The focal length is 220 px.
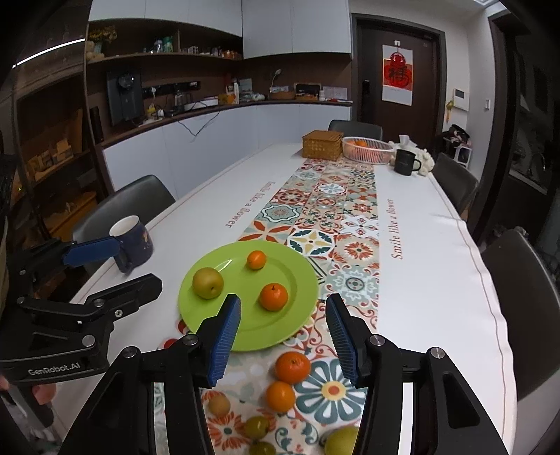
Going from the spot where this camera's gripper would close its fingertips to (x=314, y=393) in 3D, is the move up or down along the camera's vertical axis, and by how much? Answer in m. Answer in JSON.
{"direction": "down", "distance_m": 0.145}

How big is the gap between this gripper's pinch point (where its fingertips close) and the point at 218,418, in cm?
19.5

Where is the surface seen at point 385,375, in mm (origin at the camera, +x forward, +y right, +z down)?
(59, 36, 47)

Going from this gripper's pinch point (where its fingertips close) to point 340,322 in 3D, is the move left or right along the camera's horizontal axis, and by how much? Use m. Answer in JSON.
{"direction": "right", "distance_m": 0.026}

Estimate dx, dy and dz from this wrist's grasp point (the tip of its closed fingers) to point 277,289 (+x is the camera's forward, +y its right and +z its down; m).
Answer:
(0.164, -0.010, 0.030)

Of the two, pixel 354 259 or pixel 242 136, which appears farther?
pixel 242 136

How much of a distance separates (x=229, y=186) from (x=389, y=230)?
0.51 metres

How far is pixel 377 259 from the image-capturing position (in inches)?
15.29

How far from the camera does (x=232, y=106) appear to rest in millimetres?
1445

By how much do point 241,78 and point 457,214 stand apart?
7.929 ft

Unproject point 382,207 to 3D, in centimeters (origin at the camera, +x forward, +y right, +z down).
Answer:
(54.7, 27.4, -9.2)

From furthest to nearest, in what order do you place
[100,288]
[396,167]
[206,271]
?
[396,167]
[100,288]
[206,271]

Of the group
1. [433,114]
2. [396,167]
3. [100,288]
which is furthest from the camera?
[433,114]

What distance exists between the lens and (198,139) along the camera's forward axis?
4.045 feet

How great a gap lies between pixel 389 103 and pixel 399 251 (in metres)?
2.16

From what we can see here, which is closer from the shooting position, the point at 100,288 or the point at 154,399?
the point at 154,399

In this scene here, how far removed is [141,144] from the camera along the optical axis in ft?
2.79

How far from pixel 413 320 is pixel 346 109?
1.88 m

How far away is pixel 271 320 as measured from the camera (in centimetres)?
29.1

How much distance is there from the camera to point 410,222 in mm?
489

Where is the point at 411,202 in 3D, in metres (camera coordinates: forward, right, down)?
(0.575, 0.393, -0.118)

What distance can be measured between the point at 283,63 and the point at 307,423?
2.51 meters

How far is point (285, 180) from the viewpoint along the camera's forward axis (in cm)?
70.0

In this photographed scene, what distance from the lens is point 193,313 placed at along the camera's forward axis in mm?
287

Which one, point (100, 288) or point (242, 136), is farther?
point (242, 136)

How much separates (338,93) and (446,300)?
2.09 meters

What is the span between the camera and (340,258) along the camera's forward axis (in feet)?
1.30
